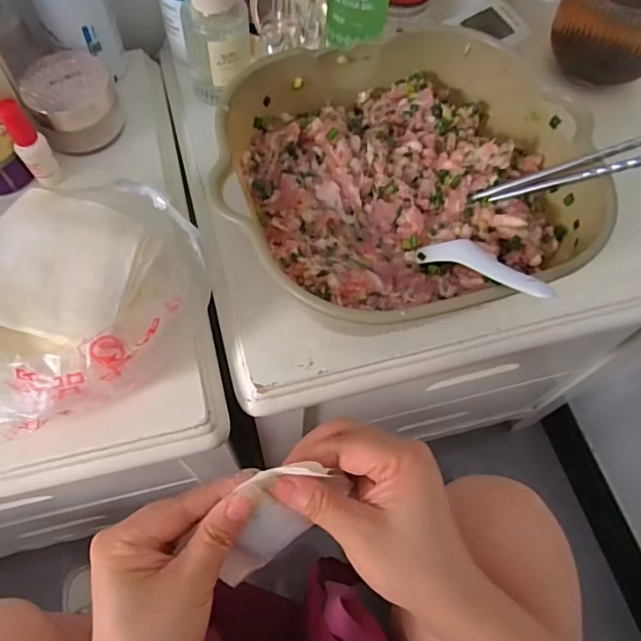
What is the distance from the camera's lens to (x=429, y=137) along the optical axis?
1.245 ft

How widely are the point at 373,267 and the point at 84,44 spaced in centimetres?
30.7

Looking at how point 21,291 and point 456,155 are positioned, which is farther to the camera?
point 456,155

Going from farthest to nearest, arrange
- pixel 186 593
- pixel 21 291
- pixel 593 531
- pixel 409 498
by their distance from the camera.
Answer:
pixel 593 531 → pixel 21 291 → pixel 409 498 → pixel 186 593

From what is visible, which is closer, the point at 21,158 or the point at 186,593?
the point at 186,593

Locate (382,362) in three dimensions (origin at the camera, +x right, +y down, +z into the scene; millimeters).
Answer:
(42, 30, 353)

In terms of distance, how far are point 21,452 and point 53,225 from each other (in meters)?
0.146

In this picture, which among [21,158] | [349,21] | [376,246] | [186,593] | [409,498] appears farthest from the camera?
[349,21]

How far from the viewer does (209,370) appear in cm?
35.2

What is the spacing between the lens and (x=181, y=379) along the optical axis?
0.339 meters

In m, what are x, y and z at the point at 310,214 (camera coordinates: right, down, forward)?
(-0.008, -0.068, 0.341)

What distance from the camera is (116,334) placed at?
0.985 ft

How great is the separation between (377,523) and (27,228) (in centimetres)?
27.1

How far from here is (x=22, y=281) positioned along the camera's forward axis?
11.74 inches

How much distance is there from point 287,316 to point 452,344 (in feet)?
0.384

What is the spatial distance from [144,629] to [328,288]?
208mm

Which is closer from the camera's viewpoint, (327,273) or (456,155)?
(327,273)

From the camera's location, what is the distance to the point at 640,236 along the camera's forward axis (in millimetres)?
399

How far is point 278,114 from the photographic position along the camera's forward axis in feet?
1.301

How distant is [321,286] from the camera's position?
320mm

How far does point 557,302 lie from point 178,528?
29.7 centimetres

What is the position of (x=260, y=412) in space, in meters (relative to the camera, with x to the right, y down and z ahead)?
(-0.043, 0.065, 0.347)

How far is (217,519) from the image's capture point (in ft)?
0.802
